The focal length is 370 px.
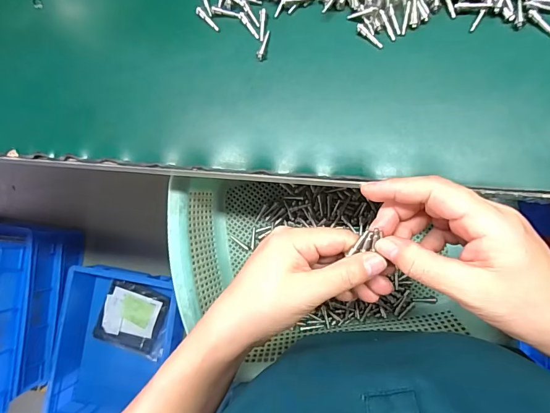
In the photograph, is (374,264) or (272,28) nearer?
(374,264)

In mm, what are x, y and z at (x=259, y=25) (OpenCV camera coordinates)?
(-12, -142, 293)

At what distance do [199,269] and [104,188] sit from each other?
86.6 cm

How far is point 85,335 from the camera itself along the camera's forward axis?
3.491ft

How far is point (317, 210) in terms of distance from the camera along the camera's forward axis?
0.404m

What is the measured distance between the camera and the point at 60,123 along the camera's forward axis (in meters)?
0.311

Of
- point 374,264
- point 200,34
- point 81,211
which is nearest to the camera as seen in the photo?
point 374,264

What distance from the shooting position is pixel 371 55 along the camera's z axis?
0.282 m

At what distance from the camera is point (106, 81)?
31.0cm

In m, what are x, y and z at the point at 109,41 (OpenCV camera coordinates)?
(-0.138, -0.138, 0.313)

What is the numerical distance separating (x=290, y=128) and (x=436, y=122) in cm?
10.6

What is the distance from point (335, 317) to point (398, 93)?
0.232m

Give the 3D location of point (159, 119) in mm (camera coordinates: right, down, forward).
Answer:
(-93, -69, 299)

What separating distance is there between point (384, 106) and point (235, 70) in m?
0.118

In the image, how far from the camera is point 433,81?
0.274 m

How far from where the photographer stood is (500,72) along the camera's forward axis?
10.54 inches

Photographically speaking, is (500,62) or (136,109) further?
(136,109)

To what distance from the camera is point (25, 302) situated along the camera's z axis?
2.932 ft

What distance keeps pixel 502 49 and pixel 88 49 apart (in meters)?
0.325

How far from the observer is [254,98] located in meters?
0.291

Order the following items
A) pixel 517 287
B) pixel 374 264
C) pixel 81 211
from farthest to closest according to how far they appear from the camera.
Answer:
pixel 81 211 → pixel 374 264 → pixel 517 287

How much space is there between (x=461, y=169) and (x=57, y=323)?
1051 millimetres
